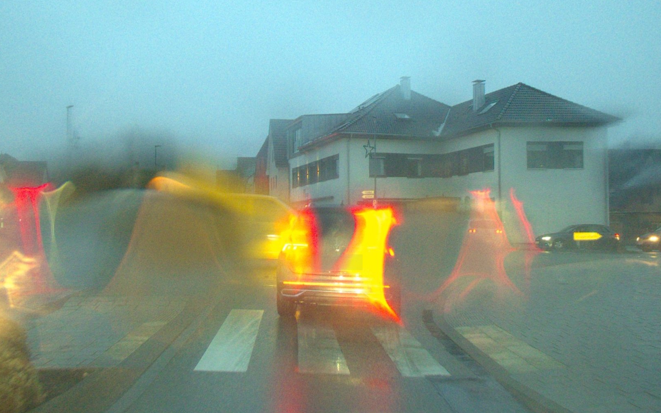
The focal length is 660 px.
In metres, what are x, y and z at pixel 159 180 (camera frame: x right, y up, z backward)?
(-3.30, 0.48, -12.72)

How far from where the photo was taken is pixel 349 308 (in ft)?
28.8

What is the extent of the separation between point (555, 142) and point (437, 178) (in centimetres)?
981

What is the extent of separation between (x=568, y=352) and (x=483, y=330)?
5.61ft

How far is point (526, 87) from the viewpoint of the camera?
4621 cm

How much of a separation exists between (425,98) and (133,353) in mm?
51688

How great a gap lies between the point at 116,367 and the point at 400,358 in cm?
293

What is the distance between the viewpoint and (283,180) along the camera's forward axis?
6659 cm

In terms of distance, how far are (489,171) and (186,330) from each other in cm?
3799

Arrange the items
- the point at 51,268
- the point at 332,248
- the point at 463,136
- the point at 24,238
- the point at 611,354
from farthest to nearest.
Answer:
the point at 463,136 → the point at 24,238 → the point at 51,268 → the point at 332,248 → the point at 611,354

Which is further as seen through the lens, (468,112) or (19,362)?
(468,112)

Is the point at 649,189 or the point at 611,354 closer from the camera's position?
the point at 611,354

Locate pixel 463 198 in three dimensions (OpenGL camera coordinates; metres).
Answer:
(9.49, 0.57, -47.30)

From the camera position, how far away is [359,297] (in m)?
8.78

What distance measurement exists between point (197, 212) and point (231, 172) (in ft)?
186

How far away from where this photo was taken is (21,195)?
231ft

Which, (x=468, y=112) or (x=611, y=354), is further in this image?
(x=468, y=112)

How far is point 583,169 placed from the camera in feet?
142

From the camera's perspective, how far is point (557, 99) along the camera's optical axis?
4454cm

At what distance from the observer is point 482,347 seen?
7.78 meters

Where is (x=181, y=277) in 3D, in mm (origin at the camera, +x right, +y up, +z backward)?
(-2747, -1236, -12110)

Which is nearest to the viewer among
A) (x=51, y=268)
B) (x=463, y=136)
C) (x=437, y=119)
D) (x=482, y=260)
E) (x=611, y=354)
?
(x=611, y=354)

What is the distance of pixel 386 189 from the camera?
4882cm
